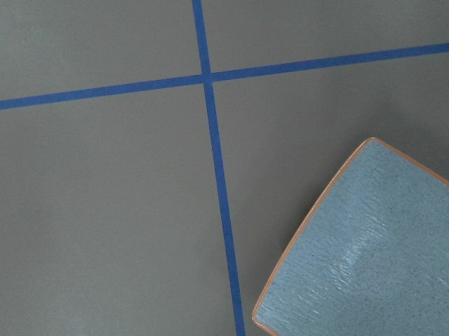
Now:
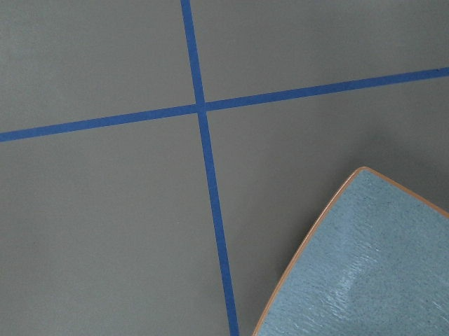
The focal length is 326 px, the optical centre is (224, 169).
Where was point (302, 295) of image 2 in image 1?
[305, 267]
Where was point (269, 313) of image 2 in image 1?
[272, 284]
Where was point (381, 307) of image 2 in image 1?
[385, 281]
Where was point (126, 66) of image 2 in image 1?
[132, 34]
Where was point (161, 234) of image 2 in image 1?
[164, 205]
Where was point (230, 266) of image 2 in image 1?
[233, 239]
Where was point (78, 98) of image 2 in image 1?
[83, 66]
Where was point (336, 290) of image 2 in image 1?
[340, 263]
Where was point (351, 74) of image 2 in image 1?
[362, 46]
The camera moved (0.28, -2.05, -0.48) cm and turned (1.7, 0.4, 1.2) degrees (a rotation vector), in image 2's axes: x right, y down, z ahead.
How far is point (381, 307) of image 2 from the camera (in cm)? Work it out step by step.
Match in image 1: (385, 281)
Lens distortion: small
Corrected for the turn = (385, 281) rotated by (-1.7, -0.4, -1.2) degrees = (386, 288)
Shift in y = 288 - 307 = -19 px
Pixels from centre = 288 - 169 = 119 px
Depth = (focal length * move down - pixels from centre * move ahead) / shift = (326 * (-2.05) - 119 * (-0.48)) / (-19) = (-668.3 - (-57.12)) / (-19) = -611.18 / (-19) = 32.2 cm
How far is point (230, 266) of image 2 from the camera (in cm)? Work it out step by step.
Match in image 1: (233, 239)
Lens distortion: small
Corrected for the turn = (233, 239) rotated by (-1.7, -0.4, -1.2) degrees = (232, 249)
Shift in y = 249 - 266 = -17 px
Pixels from centre = 249 - 169 = 80 px
Depth = (focal length * move down - pixels from centre * move ahead) / shift = (326 * (-2.05) - 80 * (-0.48)) / (-17) = (-668.3 - (-38.4)) / (-17) = -629.9 / (-17) = 37.1 cm
